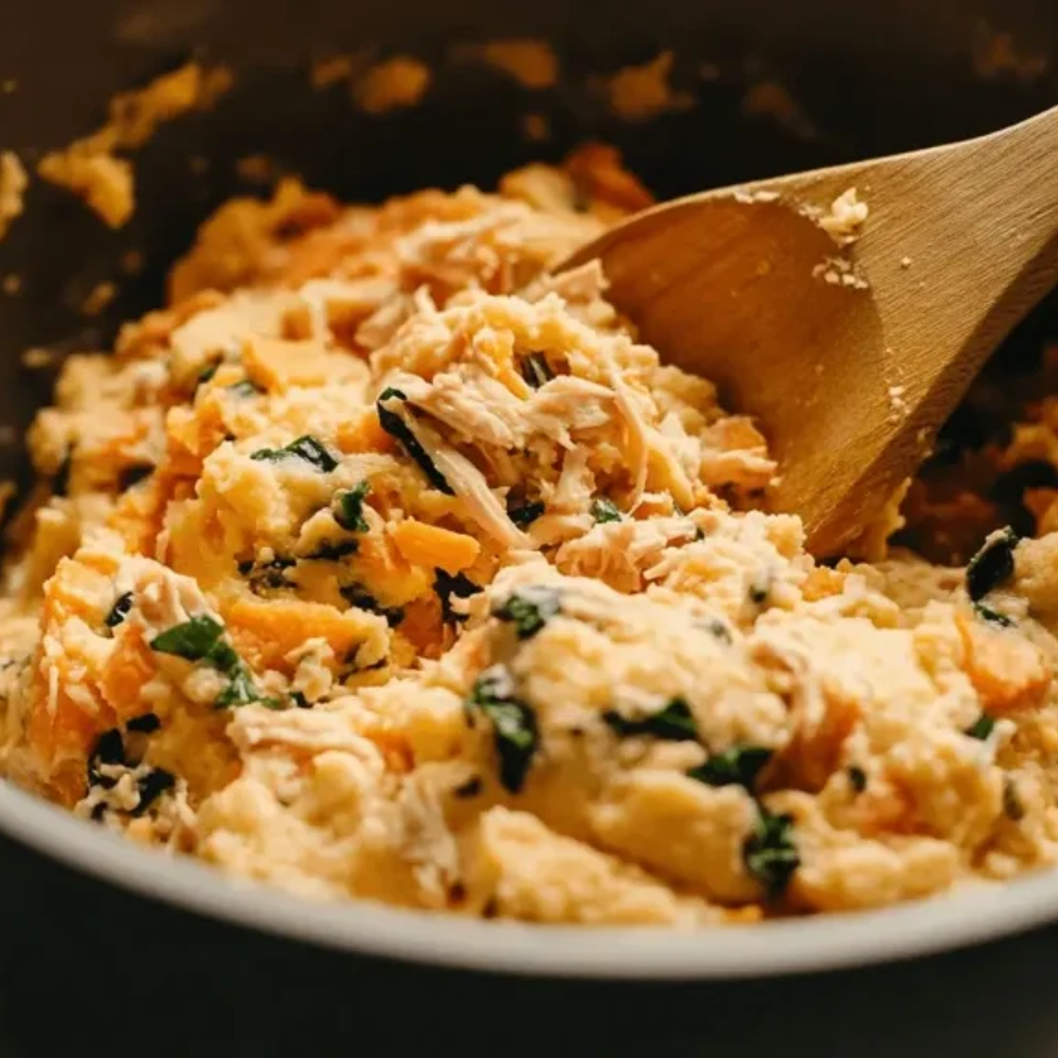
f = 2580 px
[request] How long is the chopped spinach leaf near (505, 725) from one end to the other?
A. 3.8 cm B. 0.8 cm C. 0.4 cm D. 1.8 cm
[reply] D
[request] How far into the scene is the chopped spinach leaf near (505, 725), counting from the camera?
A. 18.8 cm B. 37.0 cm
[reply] B
